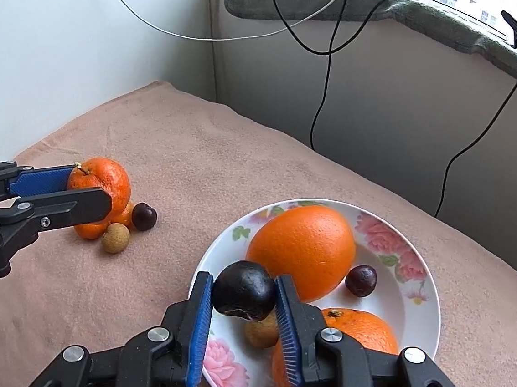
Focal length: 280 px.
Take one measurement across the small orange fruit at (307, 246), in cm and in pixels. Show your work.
True span ≈ 5.9 cm
Edges: (271, 219), (345, 275)
Span in pixels = √((345 − 271)² + (275 − 219)²) = 93 px
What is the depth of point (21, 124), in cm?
30.6
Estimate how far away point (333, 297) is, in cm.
19.7
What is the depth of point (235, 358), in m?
0.157
